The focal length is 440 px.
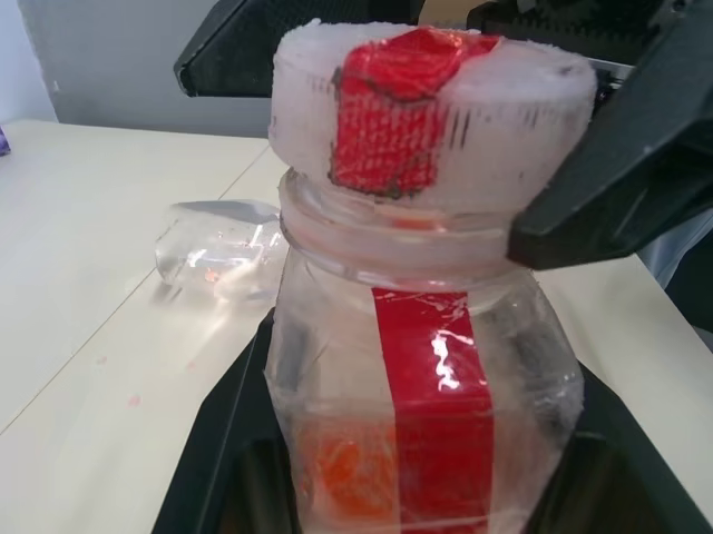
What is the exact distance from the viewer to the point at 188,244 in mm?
312

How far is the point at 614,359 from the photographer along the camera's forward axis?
0.278 meters

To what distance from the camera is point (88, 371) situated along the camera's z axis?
0.853 ft

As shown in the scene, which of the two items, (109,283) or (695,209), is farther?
(109,283)

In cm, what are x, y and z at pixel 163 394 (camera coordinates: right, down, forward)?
(-11.0, 7.2, 24.7)

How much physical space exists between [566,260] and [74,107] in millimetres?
900

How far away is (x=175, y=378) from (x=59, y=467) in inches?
2.67

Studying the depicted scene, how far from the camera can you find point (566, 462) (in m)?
0.061

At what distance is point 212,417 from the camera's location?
0.061 m

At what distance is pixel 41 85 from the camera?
2.343 feet

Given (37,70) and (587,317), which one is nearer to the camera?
(587,317)

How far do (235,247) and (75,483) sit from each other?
16.4 cm

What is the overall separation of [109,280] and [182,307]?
0.238 ft

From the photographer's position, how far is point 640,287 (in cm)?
34.4

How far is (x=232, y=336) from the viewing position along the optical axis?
28.6 cm

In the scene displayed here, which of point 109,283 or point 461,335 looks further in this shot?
point 109,283

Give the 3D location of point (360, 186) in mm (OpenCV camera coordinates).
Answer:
(0, -10, 56)

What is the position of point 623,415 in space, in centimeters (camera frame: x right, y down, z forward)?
(3.8, 2.1, 6.3)

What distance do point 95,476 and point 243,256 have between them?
15.7 cm

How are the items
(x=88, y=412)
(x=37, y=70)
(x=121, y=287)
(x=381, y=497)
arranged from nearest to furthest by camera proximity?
(x=381, y=497), (x=88, y=412), (x=121, y=287), (x=37, y=70)

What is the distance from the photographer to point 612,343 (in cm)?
29.1

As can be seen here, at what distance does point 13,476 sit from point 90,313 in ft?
0.397

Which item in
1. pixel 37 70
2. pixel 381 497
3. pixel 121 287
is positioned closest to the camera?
pixel 381 497
